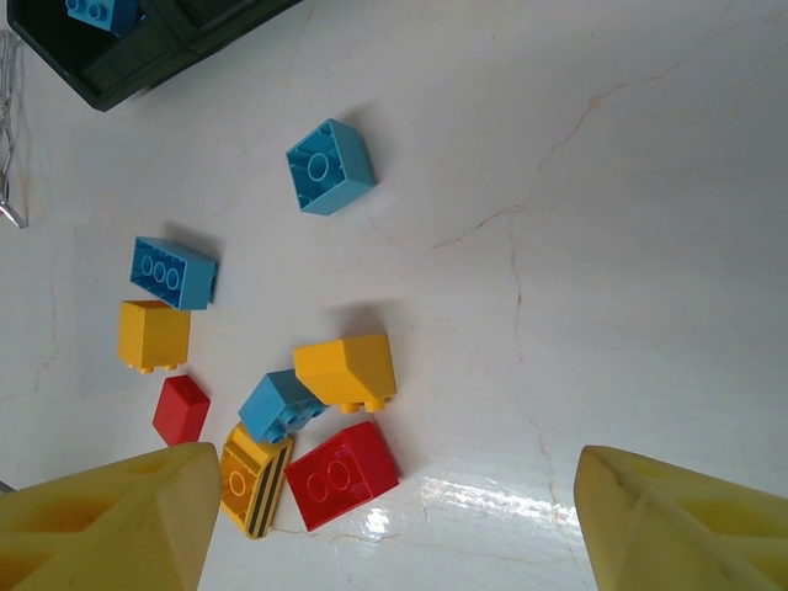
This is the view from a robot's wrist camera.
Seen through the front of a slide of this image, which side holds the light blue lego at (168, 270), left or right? Left.
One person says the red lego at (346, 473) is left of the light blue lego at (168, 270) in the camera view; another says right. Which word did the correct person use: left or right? Right.
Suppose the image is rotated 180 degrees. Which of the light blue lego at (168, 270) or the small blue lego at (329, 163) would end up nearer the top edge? The light blue lego.
